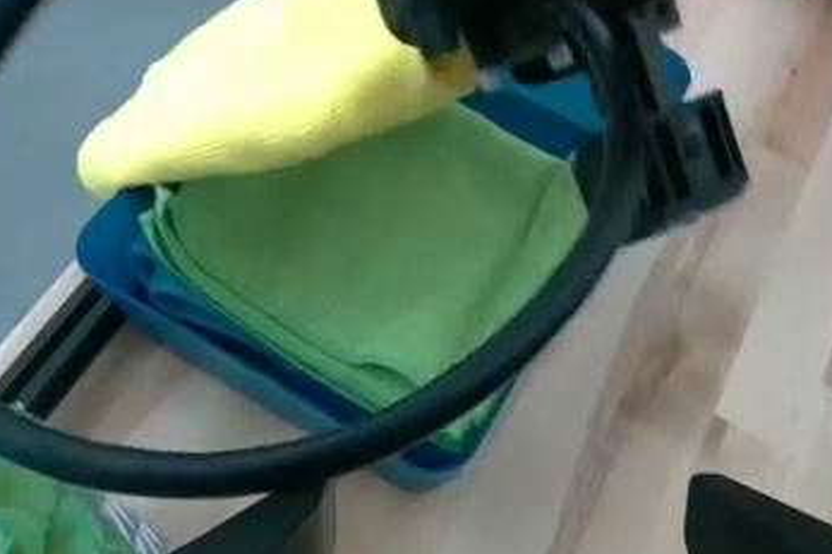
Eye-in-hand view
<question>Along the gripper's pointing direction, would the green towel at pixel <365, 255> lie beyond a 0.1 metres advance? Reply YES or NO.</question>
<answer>YES</answer>
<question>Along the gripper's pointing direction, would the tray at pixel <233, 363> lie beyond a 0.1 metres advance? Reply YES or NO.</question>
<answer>YES</answer>
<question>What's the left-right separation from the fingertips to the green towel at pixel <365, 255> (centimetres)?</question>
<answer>4.6 centimetres left</answer>
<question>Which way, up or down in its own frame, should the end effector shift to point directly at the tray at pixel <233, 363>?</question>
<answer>down</answer>
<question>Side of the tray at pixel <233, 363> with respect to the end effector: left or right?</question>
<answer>left</answer>
